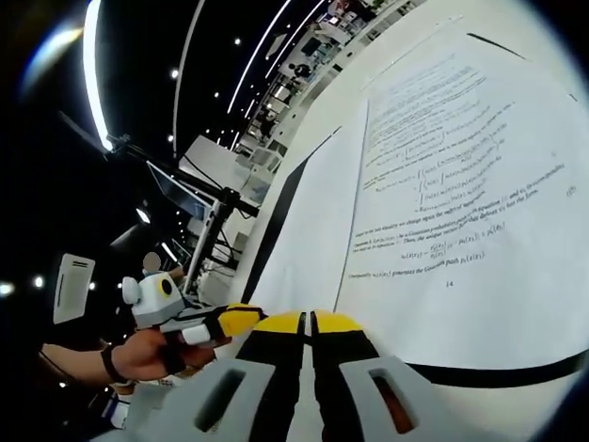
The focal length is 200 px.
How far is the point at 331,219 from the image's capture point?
18.0 cm

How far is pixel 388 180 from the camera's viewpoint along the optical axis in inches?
5.08

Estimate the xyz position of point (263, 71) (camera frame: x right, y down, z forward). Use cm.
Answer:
(-95.1, -443.1, 459.9)

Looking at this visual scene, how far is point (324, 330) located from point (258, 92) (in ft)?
20.812

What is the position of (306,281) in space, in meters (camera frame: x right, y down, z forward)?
(0.010, 0.053, 0.169)

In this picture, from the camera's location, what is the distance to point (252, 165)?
11.406ft

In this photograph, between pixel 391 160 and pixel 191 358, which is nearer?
pixel 391 160

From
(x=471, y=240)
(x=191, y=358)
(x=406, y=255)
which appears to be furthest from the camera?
(x=191, y=358)

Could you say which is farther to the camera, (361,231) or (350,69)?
(350,69)

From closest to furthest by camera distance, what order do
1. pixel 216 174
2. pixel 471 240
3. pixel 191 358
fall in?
pixel 471 240 < pixel 191 358 < pixel 216 174

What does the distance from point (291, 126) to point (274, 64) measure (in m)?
3.952

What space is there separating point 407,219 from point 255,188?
4.226 meters

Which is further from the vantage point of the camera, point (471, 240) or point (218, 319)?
point (218, 319)

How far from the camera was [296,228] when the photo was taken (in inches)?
10.18

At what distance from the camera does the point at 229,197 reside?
0.639 m

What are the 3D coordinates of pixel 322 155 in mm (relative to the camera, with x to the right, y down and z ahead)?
(45, -109, 316)

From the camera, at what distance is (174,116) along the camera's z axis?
281.6 cm

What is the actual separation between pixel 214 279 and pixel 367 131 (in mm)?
1713

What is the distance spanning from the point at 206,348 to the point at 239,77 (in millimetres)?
5789

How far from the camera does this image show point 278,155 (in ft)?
10.025

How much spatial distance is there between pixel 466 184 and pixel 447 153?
0.028 m

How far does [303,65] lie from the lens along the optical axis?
4.207 meters

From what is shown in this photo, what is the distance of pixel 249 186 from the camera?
4152 mm
